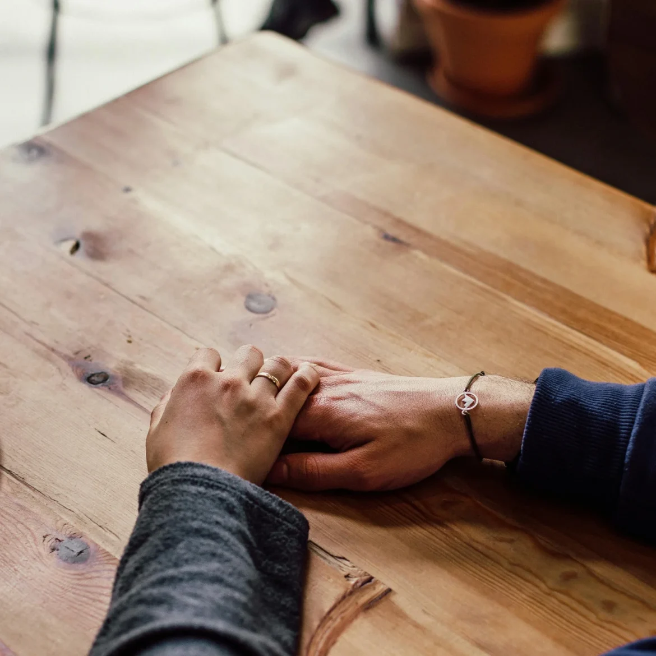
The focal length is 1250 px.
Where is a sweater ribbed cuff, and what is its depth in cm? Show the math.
Location: (578, 437)
Endpoints: (567, 496), (589, 382)
Size in pixels = √((589 - 567)² + (496 - 382)²) = 116 px
Physical size ≈ 8.8 cm
Distance = focal length × physical size / size in pixels = 1250 × 8.8 / 116 = 94.8 cm
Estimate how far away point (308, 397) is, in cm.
99.3
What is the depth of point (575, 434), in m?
0.944
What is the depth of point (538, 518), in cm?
94.5
